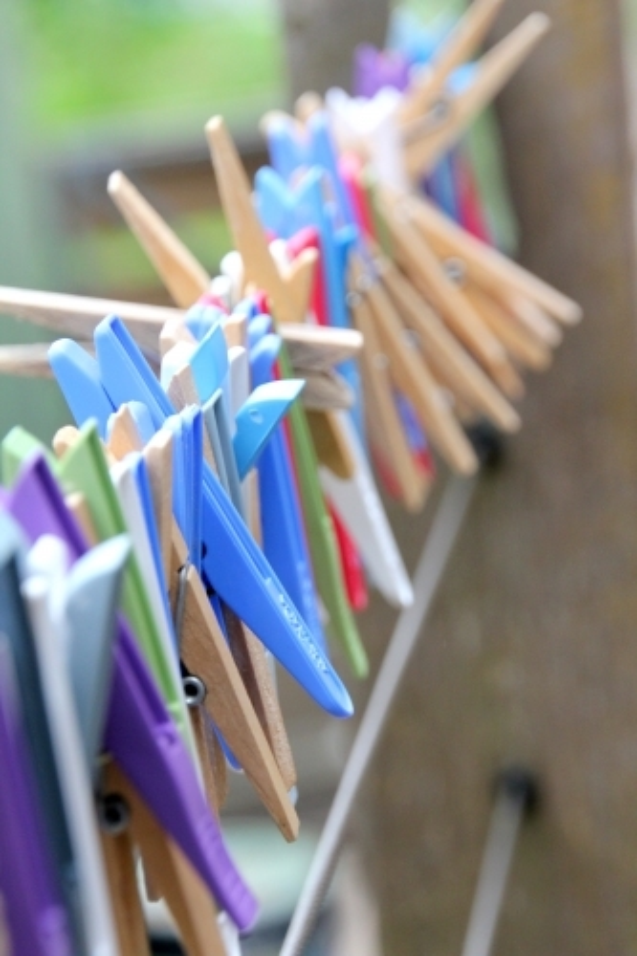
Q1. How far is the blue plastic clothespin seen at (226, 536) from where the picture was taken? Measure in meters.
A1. About 0.288 m

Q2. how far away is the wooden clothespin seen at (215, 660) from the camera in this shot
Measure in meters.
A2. About 0.278 m

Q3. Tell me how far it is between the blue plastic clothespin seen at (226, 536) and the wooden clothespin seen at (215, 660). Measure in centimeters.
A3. About 2.1 cm

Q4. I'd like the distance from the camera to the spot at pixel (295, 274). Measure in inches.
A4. About 14.7 in

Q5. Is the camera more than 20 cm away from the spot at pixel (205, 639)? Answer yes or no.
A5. Yes

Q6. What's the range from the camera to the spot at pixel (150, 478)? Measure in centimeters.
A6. About 26.0 cm

